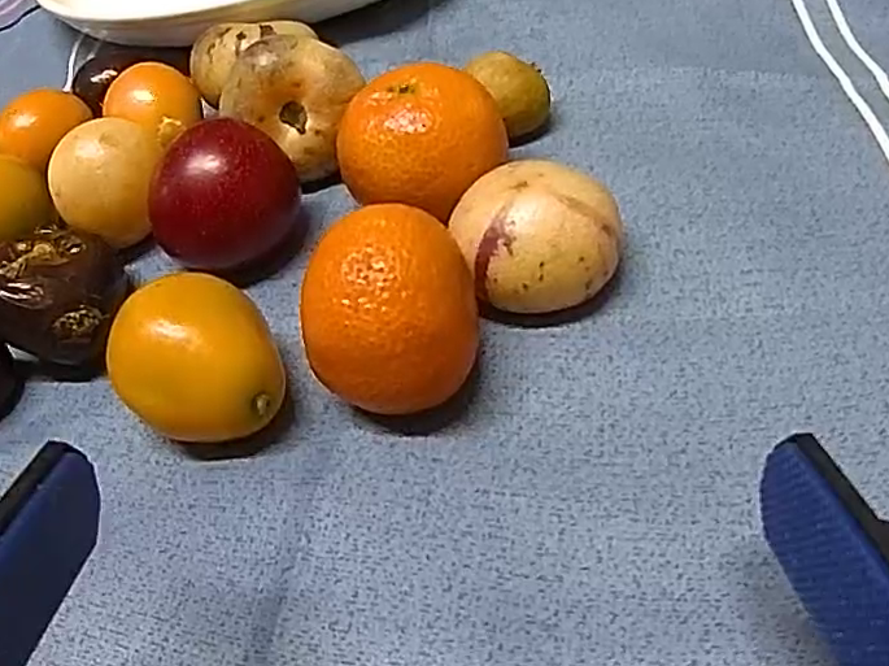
1. Width across the orange-yellow fruit seen at (x=389, y=316), please.
Roughly 3.6 centimetres.
2. Distance of the pale speckled fruit seen at (x=534, y=229) relative to the orange-yellow fruit seen at (x=389, y=316)?
Roughly 4.2 centimetres.
3. Range to the orange-yellow fruit seen at (x=389, y=316)?
Roughly 15.4 centimetres.
